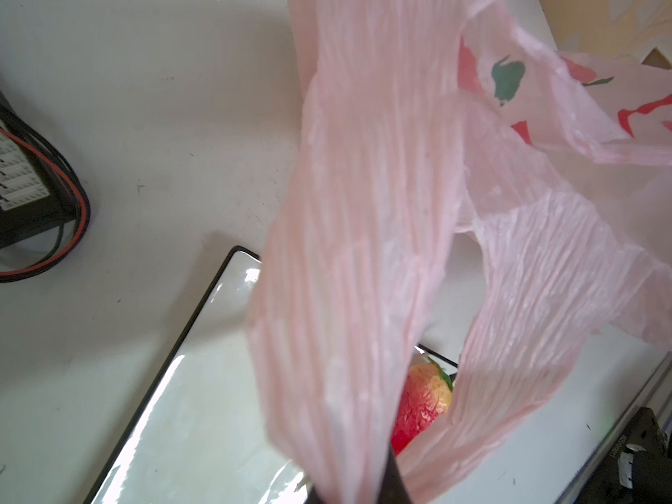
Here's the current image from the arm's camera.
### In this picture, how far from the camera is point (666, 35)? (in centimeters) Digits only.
40

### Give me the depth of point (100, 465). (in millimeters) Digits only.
174

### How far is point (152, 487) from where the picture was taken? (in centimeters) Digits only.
17

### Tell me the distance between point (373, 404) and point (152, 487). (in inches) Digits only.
7

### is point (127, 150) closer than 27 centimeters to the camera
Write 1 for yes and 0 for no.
1

